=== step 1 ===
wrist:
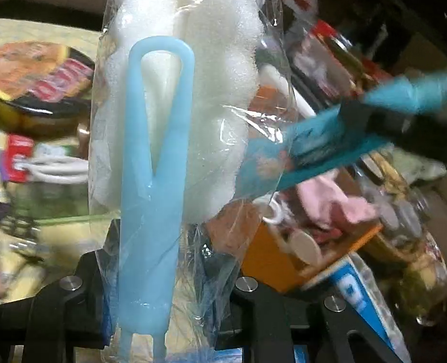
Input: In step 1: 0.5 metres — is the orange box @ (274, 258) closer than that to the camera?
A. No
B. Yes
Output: B
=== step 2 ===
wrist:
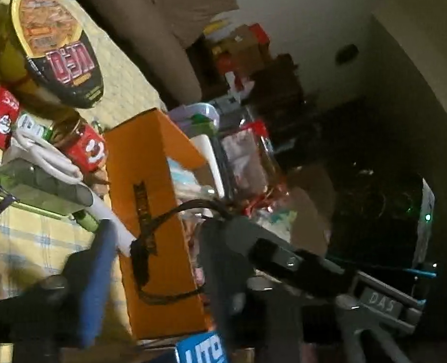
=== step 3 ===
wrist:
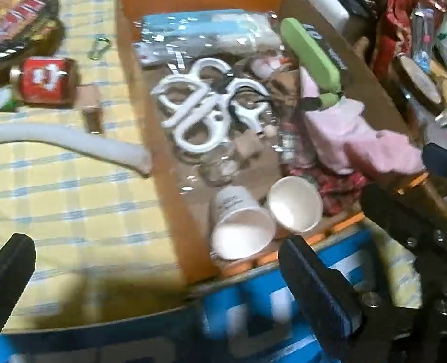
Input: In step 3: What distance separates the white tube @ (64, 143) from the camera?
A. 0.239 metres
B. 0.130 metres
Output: A
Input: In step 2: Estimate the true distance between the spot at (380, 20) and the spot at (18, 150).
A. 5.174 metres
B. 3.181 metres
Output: B
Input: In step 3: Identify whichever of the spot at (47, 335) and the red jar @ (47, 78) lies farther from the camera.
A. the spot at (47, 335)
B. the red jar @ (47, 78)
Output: B
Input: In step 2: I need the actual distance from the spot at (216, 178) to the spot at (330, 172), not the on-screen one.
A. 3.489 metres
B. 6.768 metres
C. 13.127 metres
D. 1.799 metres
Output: D
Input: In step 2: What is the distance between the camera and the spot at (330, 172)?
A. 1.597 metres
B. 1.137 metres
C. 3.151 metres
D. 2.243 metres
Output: D
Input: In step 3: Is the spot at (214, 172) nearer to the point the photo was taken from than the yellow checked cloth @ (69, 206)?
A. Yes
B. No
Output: B
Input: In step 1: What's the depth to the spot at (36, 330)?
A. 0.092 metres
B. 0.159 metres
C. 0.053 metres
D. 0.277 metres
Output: C
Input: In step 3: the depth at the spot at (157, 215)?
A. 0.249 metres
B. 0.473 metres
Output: A
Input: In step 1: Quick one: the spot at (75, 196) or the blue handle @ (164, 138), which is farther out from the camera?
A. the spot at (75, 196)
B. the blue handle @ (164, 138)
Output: A
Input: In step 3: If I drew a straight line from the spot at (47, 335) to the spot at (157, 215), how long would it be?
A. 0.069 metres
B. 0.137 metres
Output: B
